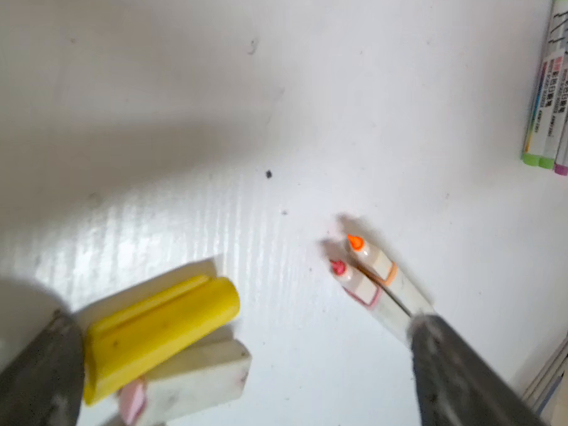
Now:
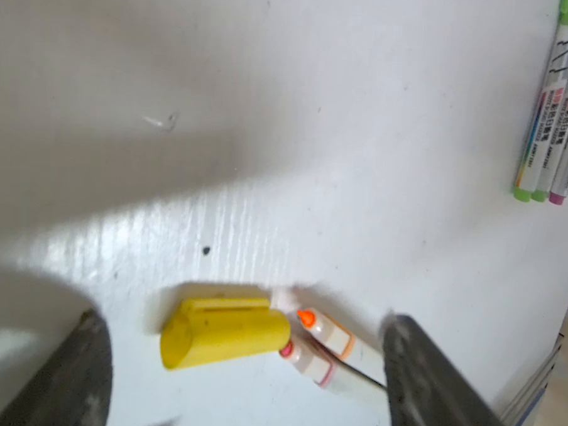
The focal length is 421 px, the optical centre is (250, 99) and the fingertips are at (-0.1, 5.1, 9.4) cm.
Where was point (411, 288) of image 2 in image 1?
[439, 238]
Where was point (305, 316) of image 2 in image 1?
[355, 239]
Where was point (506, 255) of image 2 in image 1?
[518, 220]
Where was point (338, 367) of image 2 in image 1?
[383, 292]
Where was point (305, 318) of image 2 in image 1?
[355, 242]
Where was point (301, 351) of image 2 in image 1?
[352, 271]
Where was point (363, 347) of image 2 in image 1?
[403, 278]
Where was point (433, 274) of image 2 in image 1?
[455, 229]
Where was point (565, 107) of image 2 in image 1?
[564, 77]
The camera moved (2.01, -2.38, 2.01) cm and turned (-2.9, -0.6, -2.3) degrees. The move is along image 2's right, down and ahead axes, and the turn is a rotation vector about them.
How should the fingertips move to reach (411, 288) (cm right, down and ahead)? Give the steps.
Match in image 1: (439, 238)
Lens distortion: small
Corrected for the turn = (439, 238) rotated by (2.9, 0.6, 2.3) degrees = (436, 223)
Shift in y = 223 - 288 = -65 px
Pixels from centre = 223 - 99 = 124 px
Depth = (focal length × move down - pixels from centre × move ahead) / shift = (421 × (-2.38) - 124 × 2.01) / (-65) = (-1001.98 - 249.24) / (-65) = -1251.22 / (-65) = 19.2 cm
Right of the camera ≈ 7.4 cm
Down from the camera ≈ 8.0 cm
Offset = (right, down, depth) - fingertips = (7.4, 8.0, 19.2) - (-0.1, 5.1, 9.4) = (7.5, 2.9, 9.8) cm
Would closing now pinch that exact spot? no
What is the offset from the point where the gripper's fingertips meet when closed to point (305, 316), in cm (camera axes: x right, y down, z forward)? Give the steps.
Match in image 1: (355, 239)
Lens distortion: small
Corrected for the turn = (355, 239) rotated by (2.9, 0.6, 2.3) degrees = (353, 220)
Shift in y = 220 - 316 = -96 px
Pixels from centre = 220 - 99 = 121 px
Depth = (focal length × move down - pixels from centre × move ahead) / shift = (421 × (-2.38) - 121 × 2.01) / (-96) = (-1001.98 - 243.21) / (-96) = -1245.19 / (-96) = 13.0 cm
Right of the camera ≈ 1.7 cm
Down from the camera ≈ 6.2 cm
Offset = (right, down, depth) - fingertips = (1.7, 6.2, 13.0) - (-0.1, 5.1, 9.4) = (1.8, 1.1, 3.6) cm
Would closing now pinch that exact spot? no
